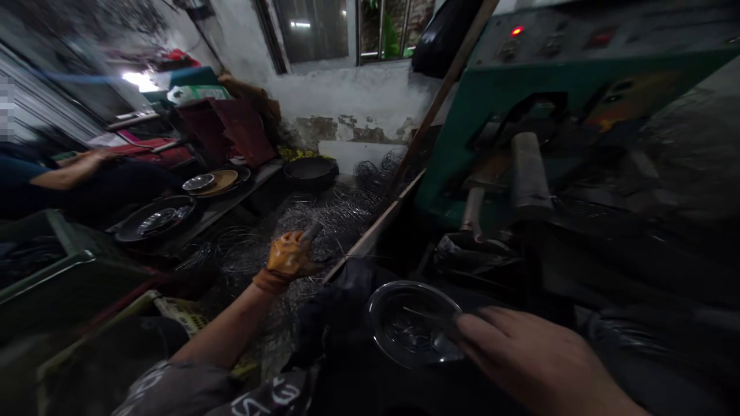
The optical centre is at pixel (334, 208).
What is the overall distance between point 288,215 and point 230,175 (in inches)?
20.95

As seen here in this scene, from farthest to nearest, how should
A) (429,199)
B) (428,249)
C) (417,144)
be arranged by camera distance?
(428,249) > (429,199) > (417,144)

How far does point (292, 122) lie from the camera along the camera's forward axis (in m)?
1.497

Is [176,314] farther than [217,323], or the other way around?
[176,314]

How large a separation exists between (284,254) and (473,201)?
56.1 centimetres

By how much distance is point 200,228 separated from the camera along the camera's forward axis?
3.350ft

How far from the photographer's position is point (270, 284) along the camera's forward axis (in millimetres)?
317

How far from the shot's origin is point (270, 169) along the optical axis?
4.391 feet

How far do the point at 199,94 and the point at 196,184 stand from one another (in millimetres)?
663

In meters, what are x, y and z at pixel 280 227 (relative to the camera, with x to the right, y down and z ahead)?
(-0.407, 0.196, 1.366)

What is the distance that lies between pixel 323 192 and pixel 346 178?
41.6cm

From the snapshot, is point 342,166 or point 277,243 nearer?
point 277,243

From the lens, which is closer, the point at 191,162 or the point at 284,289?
the point at 284,289

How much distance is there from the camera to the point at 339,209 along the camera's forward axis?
109.1 cm

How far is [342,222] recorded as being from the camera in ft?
3.427

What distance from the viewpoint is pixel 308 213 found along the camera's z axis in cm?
127.6

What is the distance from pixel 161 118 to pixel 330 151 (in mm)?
1242

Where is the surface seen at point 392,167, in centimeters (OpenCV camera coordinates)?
(36.3, -33.7, 112.6)

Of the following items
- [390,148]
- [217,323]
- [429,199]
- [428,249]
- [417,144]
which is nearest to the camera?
[217,323]

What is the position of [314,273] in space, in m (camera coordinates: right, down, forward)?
(-0.040, 0.179, 0.367)

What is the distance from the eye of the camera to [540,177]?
0.277 metres

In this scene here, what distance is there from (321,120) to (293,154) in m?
0.446

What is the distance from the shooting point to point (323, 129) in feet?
4.795
